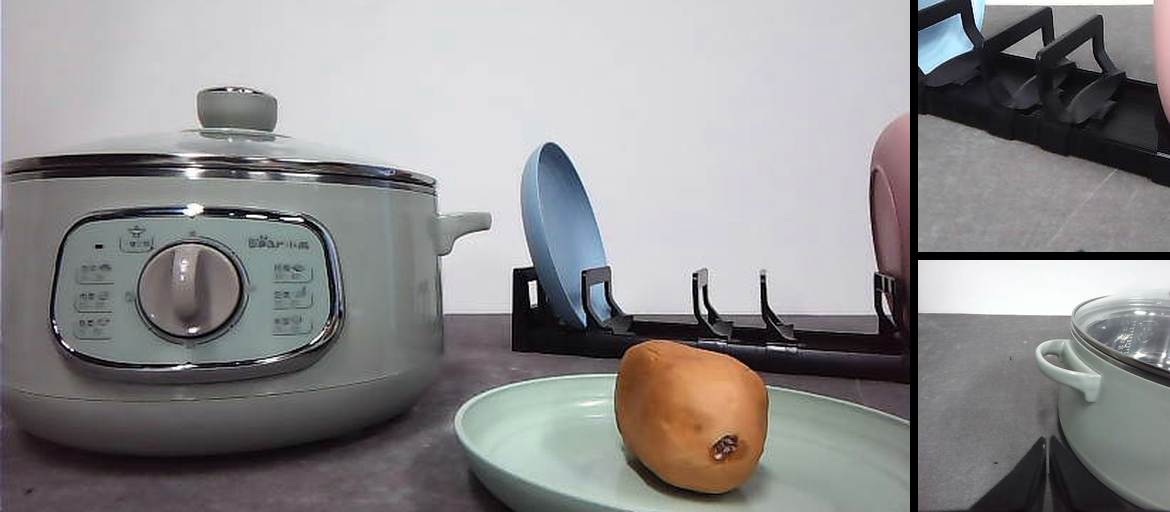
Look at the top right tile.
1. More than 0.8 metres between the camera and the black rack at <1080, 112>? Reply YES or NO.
NO
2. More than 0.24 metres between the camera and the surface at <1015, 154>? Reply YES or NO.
YES
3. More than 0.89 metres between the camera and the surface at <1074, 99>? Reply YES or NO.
NO
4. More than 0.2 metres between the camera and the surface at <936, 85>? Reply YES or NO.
YES
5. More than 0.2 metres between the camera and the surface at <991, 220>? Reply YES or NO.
YES
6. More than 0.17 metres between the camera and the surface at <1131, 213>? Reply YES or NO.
YES
